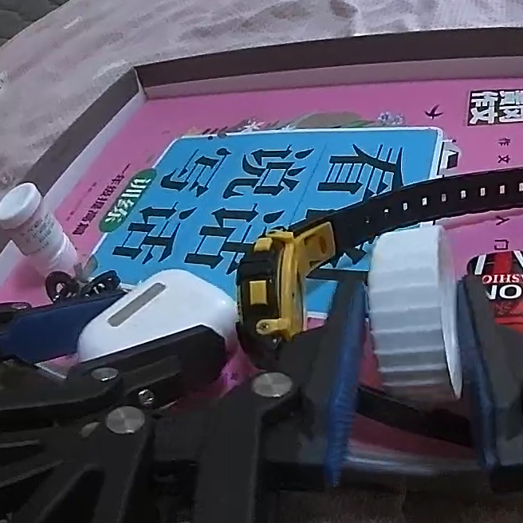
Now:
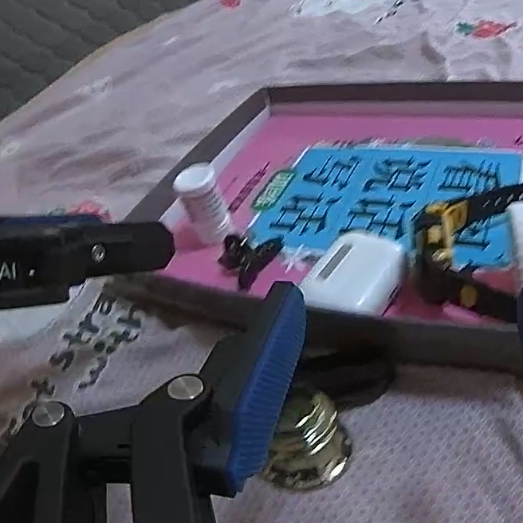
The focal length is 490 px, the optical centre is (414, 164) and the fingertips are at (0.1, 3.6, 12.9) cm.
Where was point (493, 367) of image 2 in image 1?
[370, 486]
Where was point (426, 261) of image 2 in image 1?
[249, 332]
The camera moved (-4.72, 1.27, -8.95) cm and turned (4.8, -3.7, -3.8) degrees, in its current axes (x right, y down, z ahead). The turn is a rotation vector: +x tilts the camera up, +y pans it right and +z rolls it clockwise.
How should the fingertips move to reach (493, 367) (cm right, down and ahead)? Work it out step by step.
Same point in image 1: (370, 486)
Lens distortion: too large to triangulate
Depth by eye ≈ 20.2 cm
Right of the camera ≈ 3.5 cm
Down from the camera ≈ 9.0 cm
From the fingertips = (right, down, depth) − fingertips = (3.5, 9.0, 20.2) − (0.1, 3.6, 12.9) = (3.4, 5.4, 7.3) cm
Between the fingers? no
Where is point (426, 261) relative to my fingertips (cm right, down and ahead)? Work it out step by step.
Same point in image 1: (249, 332)
Lens distortion: large, but it mostly cancels out here
Corrected for the turn = (249, 332) rotated by (-4.8, 3.7, 3.8) degrees = (267, 365)
Parallax in x = 267 − 426 = -159 px
Pixels from centre = 267 − 414 = -147 px
Depth = (focal length × move right − pixels from centre × move ahead) / parallax = (490 × (-4.72) − (-147) × (-8.95)) / (-159) = (-2312.8 − 1315.65) / (-159) = -3628.45 / (-159) = 22.8 cm
Right of the camera = (x − centre x) × depth / focal length = (426 − 414) × 22.8 / 490 = 0.6 cm
Down from the camera = (y − centre y) × depth / focal length = (261 − 164) × 22.8 / 490 = 4.5 cm
From the fingertips = (right, down, depth) − fingertips = (0.6, 4.5, 22.8) − (0.1, 3.6, 12.9) = (0.5, 0.9, 9.9) cm
Between the fingers? no
